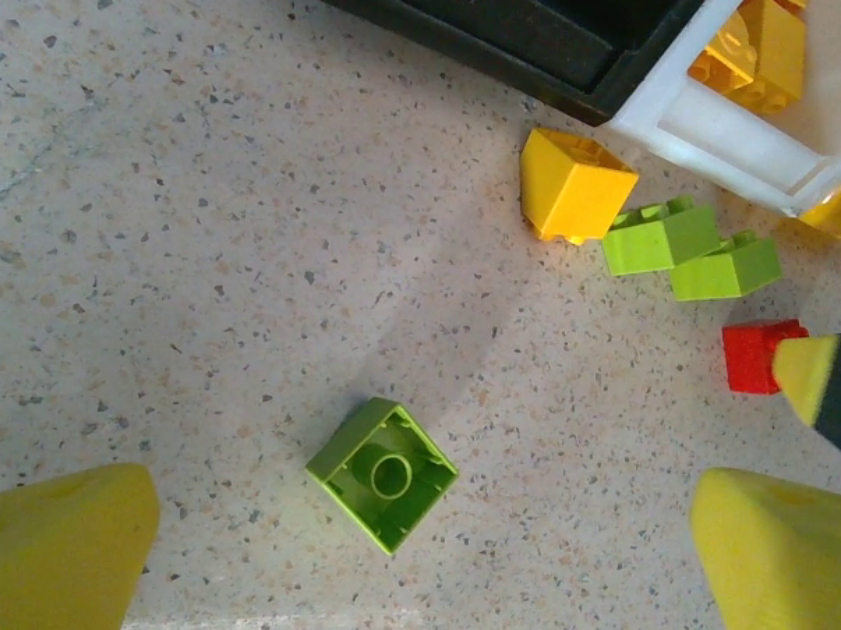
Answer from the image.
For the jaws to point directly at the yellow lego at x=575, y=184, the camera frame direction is up.
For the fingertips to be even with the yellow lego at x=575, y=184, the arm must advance 122 mm.
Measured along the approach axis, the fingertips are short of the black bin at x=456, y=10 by 117 mm.
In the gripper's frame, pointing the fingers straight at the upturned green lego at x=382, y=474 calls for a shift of 12 mm to the left and 52 mm down.
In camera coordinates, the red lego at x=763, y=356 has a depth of 247 mm.
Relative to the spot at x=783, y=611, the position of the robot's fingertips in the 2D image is higher.
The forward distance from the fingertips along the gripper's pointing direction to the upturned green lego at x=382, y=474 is 56 mm.
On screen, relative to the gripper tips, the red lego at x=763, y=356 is higher.
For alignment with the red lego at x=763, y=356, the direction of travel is right.
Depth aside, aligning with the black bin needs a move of 9 mm to the right and 75 mm up.
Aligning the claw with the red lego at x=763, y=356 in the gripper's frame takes 157 mm to the right and 65 mm down.
